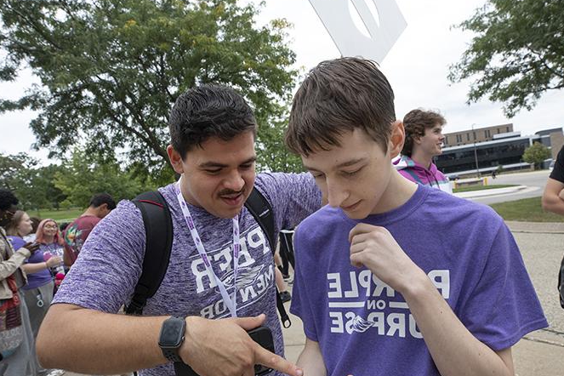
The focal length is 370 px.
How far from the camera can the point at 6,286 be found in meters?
4.05

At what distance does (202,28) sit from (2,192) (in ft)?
29.6

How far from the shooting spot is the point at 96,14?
464 inches

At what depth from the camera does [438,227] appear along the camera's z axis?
3.82 ft

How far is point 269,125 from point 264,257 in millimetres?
15836

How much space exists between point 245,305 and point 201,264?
271 millimetres

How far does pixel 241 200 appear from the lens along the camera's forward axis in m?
1.59

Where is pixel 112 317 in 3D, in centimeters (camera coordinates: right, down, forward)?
(-49, 37, 106)

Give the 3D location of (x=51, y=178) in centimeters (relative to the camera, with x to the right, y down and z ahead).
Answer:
(-2989, -116, 4952)

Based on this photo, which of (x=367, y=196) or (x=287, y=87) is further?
(x=287, y=87)

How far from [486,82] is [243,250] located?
52.8 ft

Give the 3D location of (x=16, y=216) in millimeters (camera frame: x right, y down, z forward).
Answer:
(-3612, 398, 5167)

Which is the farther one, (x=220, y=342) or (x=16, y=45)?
(x=16, y=45)

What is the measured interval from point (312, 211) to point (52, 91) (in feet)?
39.5

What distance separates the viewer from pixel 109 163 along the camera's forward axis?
1485cm

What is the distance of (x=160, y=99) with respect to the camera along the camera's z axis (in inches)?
490

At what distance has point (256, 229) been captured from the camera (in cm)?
178

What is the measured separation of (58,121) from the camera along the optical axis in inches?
502

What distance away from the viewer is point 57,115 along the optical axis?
12.8m

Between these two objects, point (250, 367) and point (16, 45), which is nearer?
point (250, 367)

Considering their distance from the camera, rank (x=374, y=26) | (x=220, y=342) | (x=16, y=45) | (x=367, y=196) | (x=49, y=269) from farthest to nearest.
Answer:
1. (x=16, y=45)
2. (x=49, y=269)
3. (x=374, y=26)
4. (x=367, y=196)
5. (x=220, y=342)

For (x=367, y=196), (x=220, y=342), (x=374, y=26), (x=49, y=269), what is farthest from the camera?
(x=49, y=269)

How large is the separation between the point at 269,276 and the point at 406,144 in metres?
2.41
